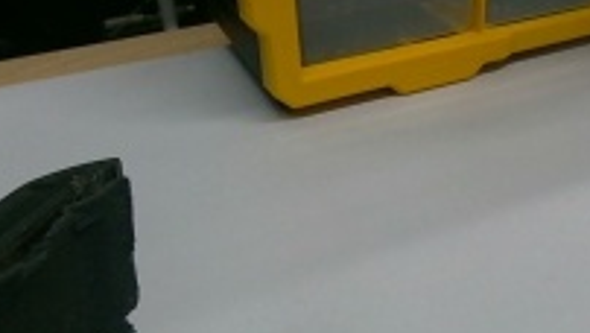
[request] the surface at x=129, y=21 or the surface at x=422, y=144 nearer to camera
[reply] the surface at x=422, y=144
[request] depth check: the surface at x=267, y=97 vs the surface at x=179, y=331, which is farther
[reply] the surface at x=267, y=97
[request] checking depth order, the surface at x=460, y=217 or the surface at x=30, y=176 nearer the camera?
[reply] the surface at x=460, y=217
